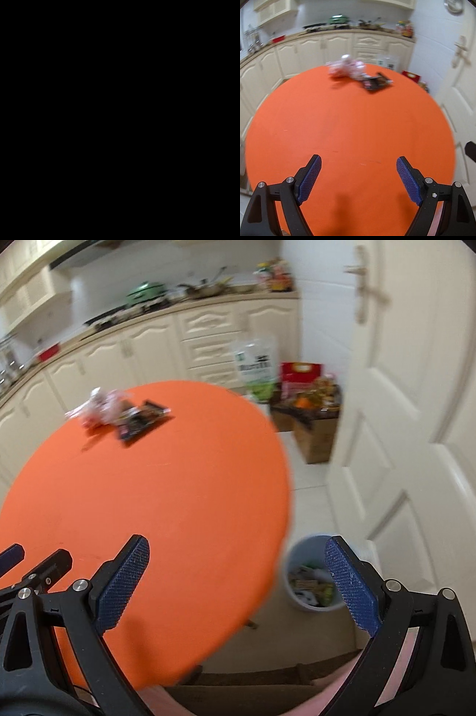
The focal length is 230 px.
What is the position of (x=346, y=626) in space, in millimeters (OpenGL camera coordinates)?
(420, -572, -659)

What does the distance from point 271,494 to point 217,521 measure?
0.07 m

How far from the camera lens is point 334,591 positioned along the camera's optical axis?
695mm

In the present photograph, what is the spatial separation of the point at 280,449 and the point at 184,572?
0.18m

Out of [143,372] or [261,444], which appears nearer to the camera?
[261,444]

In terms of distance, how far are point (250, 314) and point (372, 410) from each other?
1126mm

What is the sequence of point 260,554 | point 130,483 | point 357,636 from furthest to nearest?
1. point 357,636
2. point 130,483
3. point 260,554

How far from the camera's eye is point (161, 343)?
1.30m

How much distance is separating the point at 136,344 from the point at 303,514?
1.51m

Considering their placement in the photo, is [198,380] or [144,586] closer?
[144,586]

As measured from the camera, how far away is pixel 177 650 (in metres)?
0.15

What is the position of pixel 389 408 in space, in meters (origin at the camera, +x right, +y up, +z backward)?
(0.377, 0.172, -0.452)

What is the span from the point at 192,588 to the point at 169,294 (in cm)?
195.7

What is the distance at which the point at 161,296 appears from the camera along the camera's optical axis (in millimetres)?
1200

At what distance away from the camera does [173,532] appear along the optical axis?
0.743ft

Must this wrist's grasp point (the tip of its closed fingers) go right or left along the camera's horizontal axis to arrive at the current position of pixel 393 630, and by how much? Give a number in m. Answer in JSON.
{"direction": "right", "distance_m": 0.049}

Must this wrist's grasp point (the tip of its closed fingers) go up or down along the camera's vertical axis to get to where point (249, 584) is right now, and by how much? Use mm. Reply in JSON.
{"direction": "down", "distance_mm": 58}

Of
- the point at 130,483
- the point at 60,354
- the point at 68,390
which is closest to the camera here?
the point at 130,483

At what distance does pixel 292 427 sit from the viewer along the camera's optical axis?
4.131 feet

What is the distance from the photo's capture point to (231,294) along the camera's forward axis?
3.948 ft

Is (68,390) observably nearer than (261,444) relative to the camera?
No

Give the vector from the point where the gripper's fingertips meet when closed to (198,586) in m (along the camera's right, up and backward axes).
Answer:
(-0.036, -0.063, -0.059)

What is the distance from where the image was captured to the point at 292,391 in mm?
1187

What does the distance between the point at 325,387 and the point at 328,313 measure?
1.286ft

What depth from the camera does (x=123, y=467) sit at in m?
0.30

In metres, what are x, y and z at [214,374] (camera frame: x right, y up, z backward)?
(-0.171, 0.746, -1.505)

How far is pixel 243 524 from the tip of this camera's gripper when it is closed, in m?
0.10
